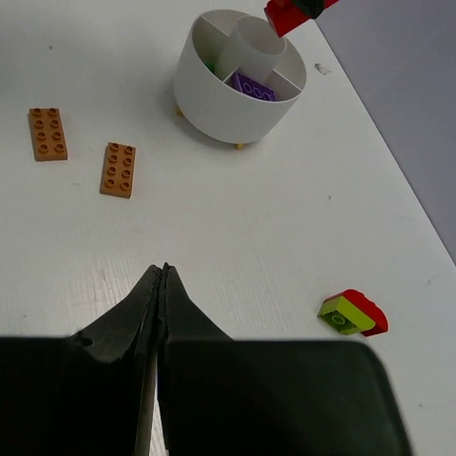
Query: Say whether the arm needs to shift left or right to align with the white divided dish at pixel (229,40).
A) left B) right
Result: B) right
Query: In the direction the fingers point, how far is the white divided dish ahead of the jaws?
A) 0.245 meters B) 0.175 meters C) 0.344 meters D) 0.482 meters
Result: C) 0.344 meters
